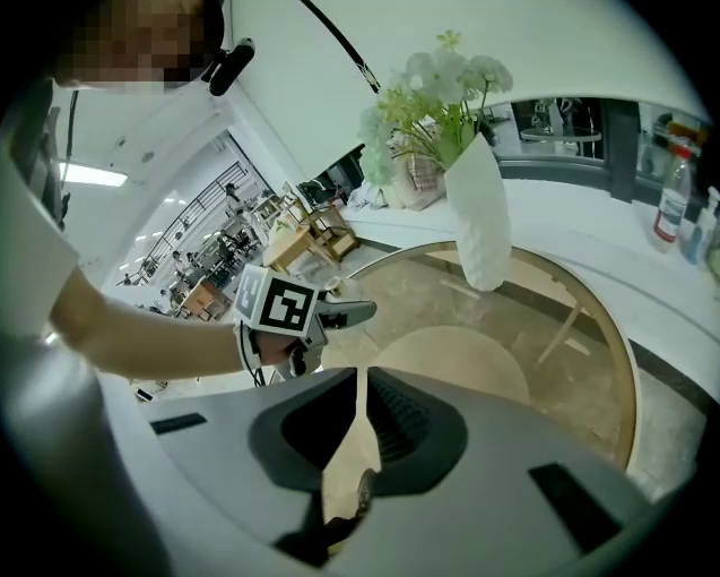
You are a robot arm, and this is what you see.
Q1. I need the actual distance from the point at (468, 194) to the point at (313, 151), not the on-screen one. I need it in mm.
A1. 1777mm

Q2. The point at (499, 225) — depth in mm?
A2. 153mm

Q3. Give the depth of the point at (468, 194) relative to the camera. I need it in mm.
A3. 142mm

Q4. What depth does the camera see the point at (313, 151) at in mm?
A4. 1324mm

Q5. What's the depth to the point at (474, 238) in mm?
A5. 169mm

